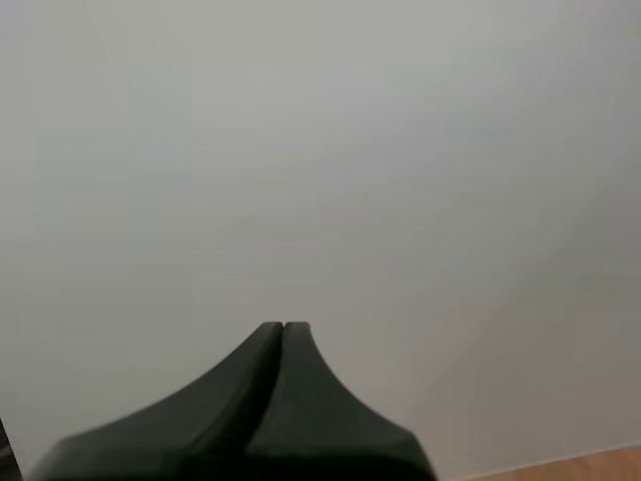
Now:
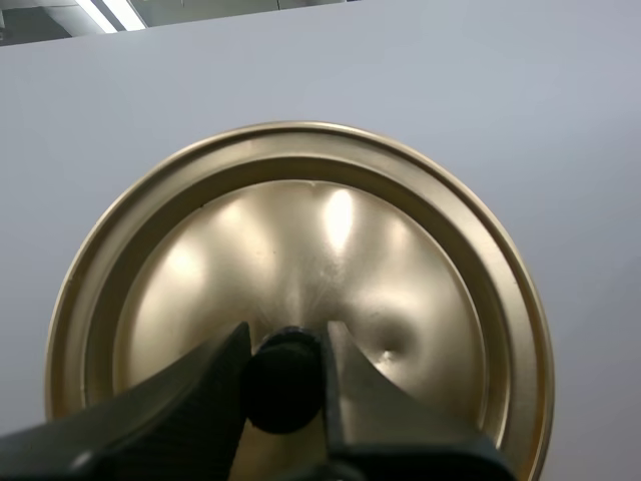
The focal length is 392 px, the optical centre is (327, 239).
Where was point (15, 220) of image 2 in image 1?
[29, 41]
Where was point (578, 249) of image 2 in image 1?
out of view
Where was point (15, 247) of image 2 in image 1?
[33, 68]
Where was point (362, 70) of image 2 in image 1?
out of view
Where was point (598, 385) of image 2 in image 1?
out of view
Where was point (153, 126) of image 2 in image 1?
out of view
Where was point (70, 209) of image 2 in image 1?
[80, 26]
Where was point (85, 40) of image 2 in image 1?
out of view
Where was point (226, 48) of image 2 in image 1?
out of view
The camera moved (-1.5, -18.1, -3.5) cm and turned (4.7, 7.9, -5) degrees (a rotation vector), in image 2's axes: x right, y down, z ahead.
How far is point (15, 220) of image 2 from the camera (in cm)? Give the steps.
Match in image 1: (29, 41)
Lens distortion: small
Without the rotation = (29, 41) rotated by (-4.7, -7.9, 5) degrees = (-31, 30)
Shift in y = 30 − 220 = -190 px
Pixels from centre = 30 − 239 = -209 px
Depth = (focal length × move down − pixels from centre × move ahead) / shift = (392 × (-18.1) − (-209) × (-3.5)) / (-190) = (-7095.2 − 731.5) / (-190) = -7826.7 / (-190) = 41.2 cm
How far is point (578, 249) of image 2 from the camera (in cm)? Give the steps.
Match in image 1: out of view, so can't triangulate
Estimated depth ≈ 48.3 cm
